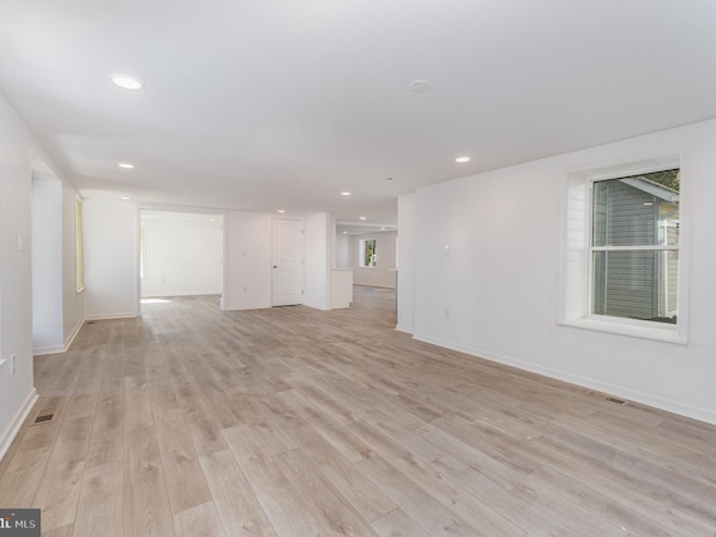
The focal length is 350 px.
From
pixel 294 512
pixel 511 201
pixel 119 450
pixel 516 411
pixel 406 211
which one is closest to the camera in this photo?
pixel 294 512

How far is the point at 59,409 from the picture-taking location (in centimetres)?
276

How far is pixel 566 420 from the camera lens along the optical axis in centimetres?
268

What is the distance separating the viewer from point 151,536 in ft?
4.91

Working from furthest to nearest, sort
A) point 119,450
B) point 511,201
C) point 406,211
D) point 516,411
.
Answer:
1. point 406,211
2. point 511,201
3. point 516,411
4. point 119,450

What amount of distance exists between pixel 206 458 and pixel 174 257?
9357mm

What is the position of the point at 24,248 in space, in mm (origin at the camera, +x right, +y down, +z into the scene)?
(-2587, -152, 2717)

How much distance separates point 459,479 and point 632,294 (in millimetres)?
2734

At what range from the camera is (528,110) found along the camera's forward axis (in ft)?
8.28

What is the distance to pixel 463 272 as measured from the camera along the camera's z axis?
4.62 m

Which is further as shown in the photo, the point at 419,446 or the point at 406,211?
the point at 406,211

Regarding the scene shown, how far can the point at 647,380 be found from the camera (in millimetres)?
3009

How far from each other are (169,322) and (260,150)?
14.6ft

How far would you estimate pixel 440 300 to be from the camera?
4957mm

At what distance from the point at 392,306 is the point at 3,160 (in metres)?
7.41

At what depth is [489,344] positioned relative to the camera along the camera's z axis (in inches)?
168

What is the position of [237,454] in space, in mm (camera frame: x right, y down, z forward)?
(-739, 1141, 2154)

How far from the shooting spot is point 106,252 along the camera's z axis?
6.60 m

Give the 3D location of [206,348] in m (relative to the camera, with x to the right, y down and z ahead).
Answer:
(-2.01, 1.06, 4.64)

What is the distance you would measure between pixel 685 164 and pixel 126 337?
6768 mm

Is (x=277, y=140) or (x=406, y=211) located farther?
(x=406, y=211)

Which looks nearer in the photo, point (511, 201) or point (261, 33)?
point (261, 33)

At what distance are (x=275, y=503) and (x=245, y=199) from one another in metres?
5.63
